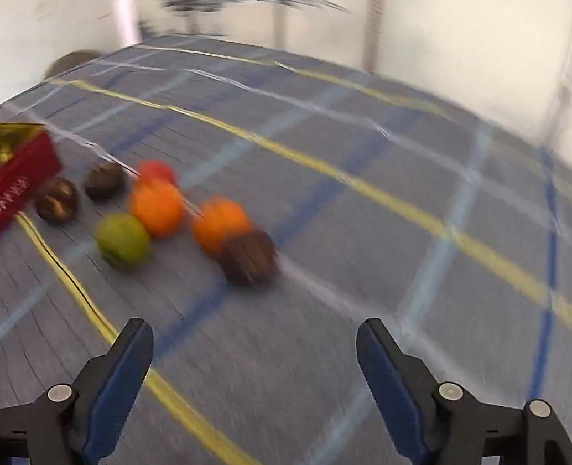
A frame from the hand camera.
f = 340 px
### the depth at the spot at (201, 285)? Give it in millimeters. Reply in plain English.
Measured from the camera, the spot at (201, 285) is 208 millimeters away.

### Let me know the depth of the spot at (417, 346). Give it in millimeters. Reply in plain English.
From the viewpoint of this photo, the spot at (417, 346) is 184 millimeters away.

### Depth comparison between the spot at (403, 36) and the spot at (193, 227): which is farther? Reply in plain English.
In this photo, of the spot at (403, 36) and the spot at (193, 227), the more distant one is the spot at (403, 36).

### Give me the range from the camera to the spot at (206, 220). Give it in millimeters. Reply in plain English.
The distance from the camera to the spot at (206, 220) is 216 millimeters.

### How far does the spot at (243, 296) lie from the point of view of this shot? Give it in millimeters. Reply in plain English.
Relative to the camera, the spot at (243, 296) sits at a depth of 205 millimeters.

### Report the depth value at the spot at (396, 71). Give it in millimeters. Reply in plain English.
Along the camera's viewing axis, the spot at (396, 71) is 771 millimeters out.

